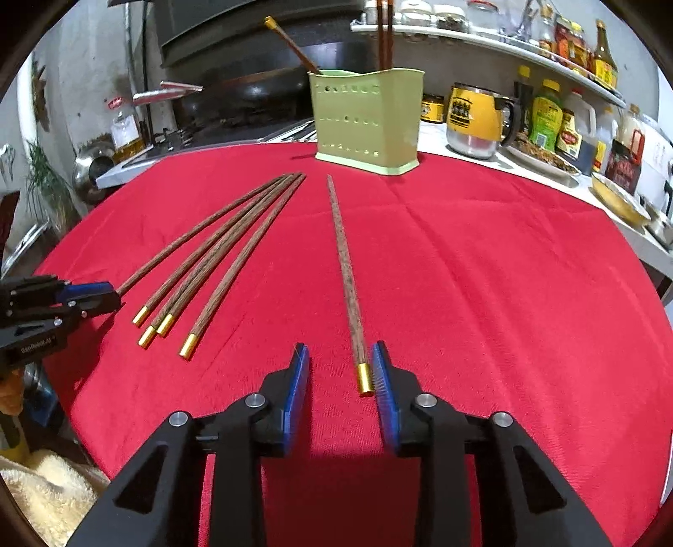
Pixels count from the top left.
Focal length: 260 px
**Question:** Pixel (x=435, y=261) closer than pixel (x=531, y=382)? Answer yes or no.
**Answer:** No.

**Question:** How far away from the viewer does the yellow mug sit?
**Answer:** About 31.5 cm.

